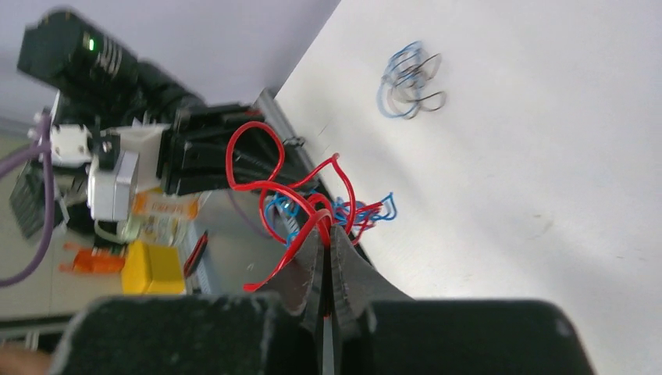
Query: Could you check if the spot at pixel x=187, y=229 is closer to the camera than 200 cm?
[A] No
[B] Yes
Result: B
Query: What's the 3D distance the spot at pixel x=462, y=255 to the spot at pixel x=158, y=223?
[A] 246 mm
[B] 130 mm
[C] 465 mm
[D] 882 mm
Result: D
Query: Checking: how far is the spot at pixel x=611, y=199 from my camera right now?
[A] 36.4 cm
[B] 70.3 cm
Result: A
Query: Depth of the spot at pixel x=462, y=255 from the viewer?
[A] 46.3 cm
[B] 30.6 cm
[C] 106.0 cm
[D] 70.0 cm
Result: A
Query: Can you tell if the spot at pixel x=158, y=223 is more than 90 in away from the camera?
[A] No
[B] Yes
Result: A
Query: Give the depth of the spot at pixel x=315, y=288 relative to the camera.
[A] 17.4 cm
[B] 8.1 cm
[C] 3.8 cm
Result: B
